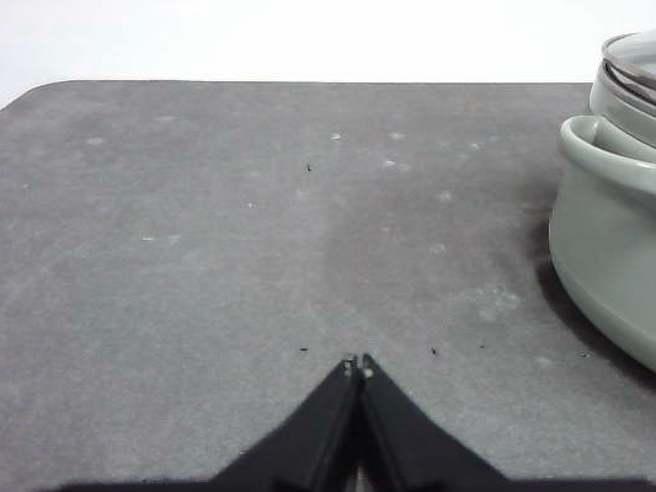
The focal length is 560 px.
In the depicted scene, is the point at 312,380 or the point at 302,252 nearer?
the point at 312,380

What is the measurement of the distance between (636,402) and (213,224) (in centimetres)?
29.9

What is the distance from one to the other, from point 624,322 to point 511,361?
6.0cm

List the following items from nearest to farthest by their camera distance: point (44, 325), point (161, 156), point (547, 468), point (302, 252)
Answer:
point (547, 468), point (44, 325), point (302, 252), point (161, 156)

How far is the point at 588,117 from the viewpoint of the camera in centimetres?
27.3

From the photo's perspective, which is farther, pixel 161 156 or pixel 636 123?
pixel 161 156

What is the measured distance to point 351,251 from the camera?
39.1cm

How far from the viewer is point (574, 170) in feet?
0.983

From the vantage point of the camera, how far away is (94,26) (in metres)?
0.725

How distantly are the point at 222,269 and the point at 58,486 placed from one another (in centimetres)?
16.4

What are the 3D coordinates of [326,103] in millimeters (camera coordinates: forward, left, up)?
(672, 1, 170)

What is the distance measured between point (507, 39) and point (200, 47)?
0.404m

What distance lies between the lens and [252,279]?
0.361 m

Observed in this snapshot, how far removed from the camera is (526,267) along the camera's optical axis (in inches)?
14.63

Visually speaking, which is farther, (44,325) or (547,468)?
(44,325)

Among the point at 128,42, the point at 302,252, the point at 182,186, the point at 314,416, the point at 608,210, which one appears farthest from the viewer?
the point at 128,42

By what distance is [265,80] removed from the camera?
76.0cm

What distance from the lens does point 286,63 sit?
2.472 ft

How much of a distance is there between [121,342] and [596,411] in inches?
9.81

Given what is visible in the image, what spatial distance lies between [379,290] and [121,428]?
165 millimetres

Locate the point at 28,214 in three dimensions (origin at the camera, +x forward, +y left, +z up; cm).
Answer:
(43.4, 22.3, 2.3)

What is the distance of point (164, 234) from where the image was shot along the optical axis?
0.410 m

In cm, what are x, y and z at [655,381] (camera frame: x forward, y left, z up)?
(28.2, -17.0, -7.1)
